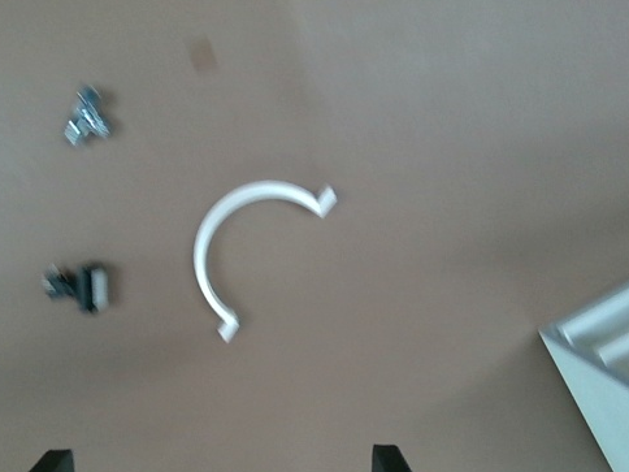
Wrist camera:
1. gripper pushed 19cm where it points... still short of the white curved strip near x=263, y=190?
yes
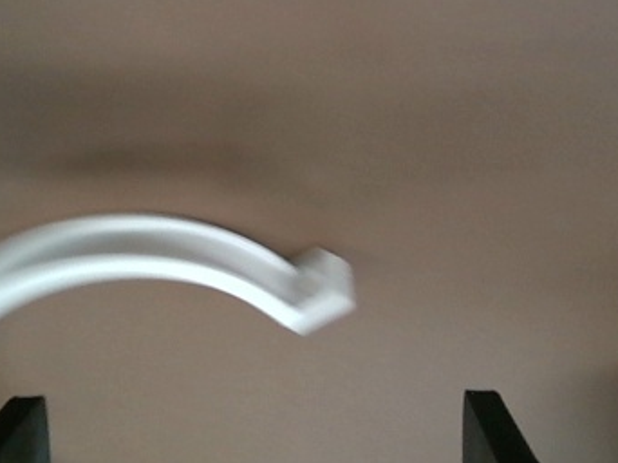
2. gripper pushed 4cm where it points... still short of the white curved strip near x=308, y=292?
yes
